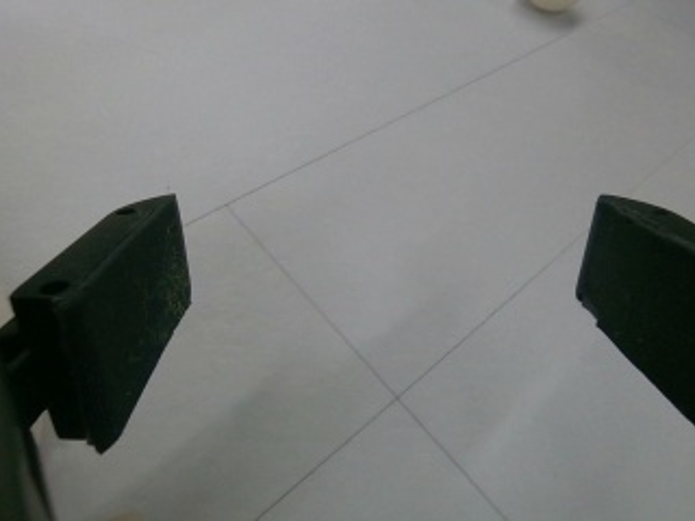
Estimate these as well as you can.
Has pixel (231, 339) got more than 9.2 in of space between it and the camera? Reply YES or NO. NO
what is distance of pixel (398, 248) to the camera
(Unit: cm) 16.9 cm
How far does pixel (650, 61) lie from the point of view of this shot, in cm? 26.5 cm
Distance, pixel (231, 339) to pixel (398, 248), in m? 0.066 m
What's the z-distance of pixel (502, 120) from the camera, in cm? 22.0 cm
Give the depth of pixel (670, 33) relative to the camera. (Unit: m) 0.289 m
